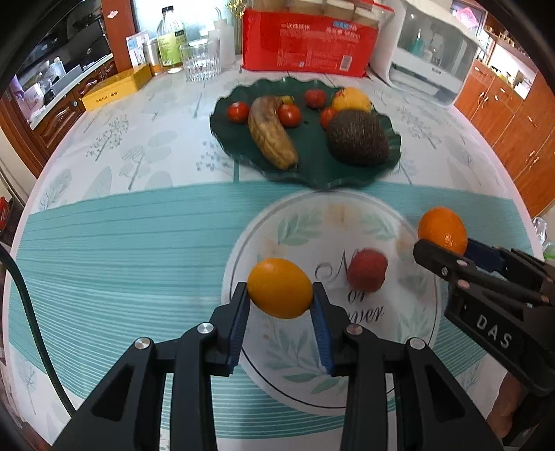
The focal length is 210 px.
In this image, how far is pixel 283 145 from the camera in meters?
0.186

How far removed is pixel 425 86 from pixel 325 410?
0.667 meters

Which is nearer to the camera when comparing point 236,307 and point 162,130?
point 236,307

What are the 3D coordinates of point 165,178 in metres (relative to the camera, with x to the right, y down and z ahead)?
(-0.121, -0.062, 0.207)

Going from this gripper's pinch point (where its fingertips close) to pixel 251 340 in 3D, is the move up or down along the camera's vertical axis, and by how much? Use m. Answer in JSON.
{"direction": "down", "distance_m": 0.042}

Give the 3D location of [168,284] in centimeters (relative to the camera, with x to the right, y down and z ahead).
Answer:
(-8.8, 4.1, 15.7)

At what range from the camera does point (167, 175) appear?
20.9 cm

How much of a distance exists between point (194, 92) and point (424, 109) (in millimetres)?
498

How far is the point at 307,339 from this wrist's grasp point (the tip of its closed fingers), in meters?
0.051

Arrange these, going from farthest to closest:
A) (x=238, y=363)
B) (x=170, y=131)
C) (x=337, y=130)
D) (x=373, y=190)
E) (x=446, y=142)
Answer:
(x=446, y=142) > (x=170, y=131) > (x=373, y=190) > (x=337, y=130) > (x=238, y=363)

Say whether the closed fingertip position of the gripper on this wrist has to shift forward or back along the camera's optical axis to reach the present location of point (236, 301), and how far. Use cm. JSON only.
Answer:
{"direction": "back", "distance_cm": 3.2}

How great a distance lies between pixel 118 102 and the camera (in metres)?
0.317

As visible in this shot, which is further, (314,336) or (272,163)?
(272,163)

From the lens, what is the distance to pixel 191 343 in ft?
0.220

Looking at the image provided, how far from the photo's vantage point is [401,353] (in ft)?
0.210

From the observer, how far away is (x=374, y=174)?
19.2cm

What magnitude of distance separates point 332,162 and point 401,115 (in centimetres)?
24.9

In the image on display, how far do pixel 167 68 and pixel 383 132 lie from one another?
1.750 feet

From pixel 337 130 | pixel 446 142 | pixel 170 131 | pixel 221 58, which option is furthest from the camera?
pixel 221 58

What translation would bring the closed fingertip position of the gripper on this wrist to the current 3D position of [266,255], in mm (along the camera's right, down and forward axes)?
(-7, -18, 43)

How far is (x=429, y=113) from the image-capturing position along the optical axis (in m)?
0.341

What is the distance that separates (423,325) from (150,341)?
20.5 cm

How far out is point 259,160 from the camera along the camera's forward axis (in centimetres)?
19.6

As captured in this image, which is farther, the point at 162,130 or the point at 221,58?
the point at 221,58

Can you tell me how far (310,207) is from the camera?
19.7 centimetres

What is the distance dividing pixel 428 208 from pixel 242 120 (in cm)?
25.0

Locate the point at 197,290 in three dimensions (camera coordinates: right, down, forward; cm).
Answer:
(-6.2, 4.4, 15.7)
